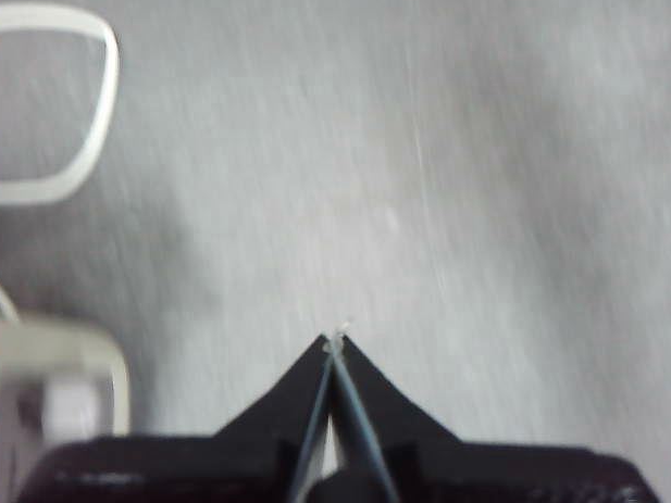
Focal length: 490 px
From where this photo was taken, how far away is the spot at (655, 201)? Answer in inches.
15.0 inches.
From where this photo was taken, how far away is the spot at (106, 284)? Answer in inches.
15.3 inches.
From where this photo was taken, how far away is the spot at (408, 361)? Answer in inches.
14.4 inches.
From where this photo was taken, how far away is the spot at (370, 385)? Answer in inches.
3.9 inches.
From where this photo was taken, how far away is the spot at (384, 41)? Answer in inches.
16.6 inches.
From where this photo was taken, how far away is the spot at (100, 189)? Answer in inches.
16.0 inches.
